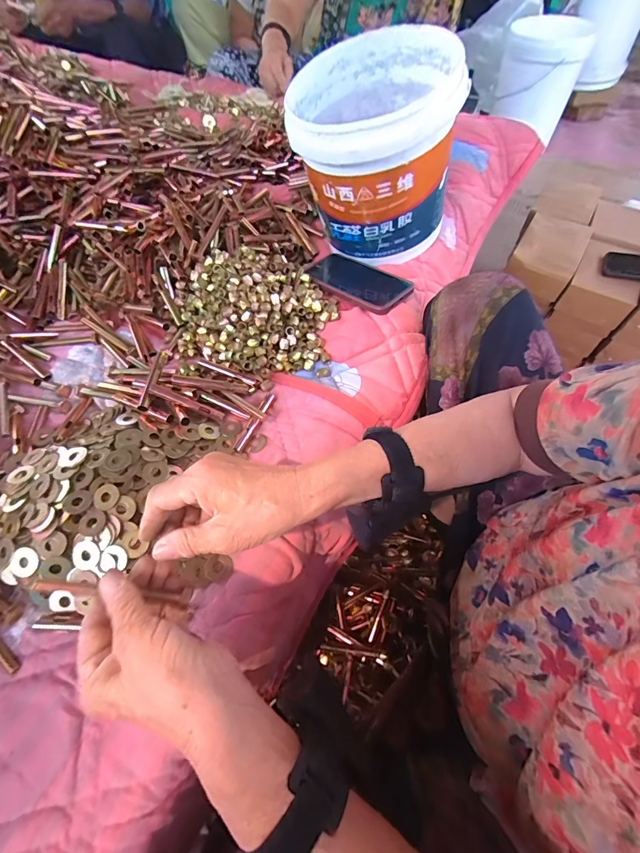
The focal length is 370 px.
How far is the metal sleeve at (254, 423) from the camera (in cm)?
42.1
